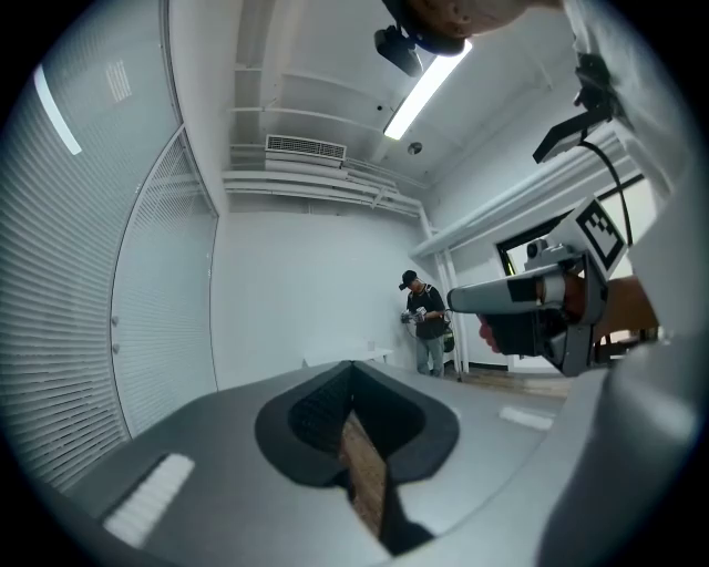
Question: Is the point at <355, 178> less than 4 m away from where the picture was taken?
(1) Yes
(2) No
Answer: 1

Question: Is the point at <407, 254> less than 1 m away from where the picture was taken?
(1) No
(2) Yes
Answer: 1

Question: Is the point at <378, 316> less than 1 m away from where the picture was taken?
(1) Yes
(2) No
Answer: 2

